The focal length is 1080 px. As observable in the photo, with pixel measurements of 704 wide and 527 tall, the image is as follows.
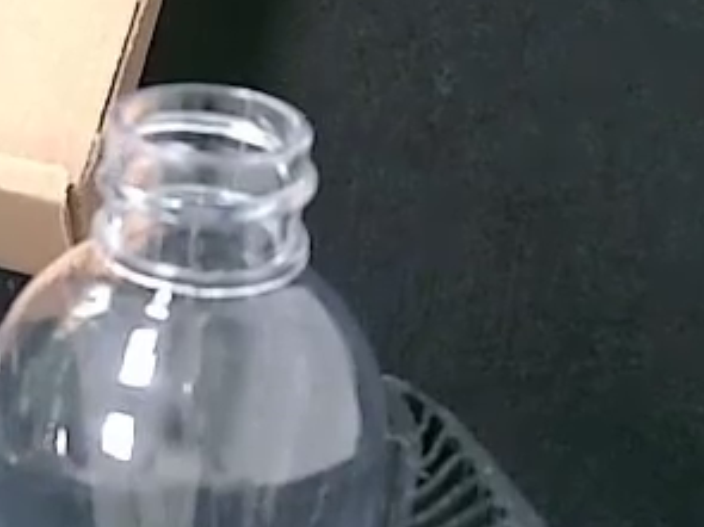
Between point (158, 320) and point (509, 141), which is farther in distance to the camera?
point (509, 141)

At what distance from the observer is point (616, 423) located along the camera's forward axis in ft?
0.795

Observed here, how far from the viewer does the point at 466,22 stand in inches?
10.65

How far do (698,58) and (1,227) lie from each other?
0.171 meters

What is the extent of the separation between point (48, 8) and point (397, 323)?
111 mm

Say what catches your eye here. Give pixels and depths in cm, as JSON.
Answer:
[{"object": "uncapped bottle", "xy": [187, 284], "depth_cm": 11.3}]

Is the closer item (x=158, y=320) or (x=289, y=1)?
(x=158, y=320)

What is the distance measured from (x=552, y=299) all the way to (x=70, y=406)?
156 millimetres

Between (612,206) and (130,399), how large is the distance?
17.1 cm

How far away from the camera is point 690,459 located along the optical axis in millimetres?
242

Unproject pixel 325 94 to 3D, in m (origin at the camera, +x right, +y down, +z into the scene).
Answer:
(-0.006, -0.040, 0.258)

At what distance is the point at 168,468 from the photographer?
0.111m

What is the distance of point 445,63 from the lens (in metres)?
0.266

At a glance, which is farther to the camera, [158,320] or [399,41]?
[399,41]

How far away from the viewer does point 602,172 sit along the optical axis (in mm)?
262

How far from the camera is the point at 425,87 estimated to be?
0.863 feet

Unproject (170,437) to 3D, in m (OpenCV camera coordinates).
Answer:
(-0.019, 0.018, 0.111)

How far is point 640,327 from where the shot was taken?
25.1 cm
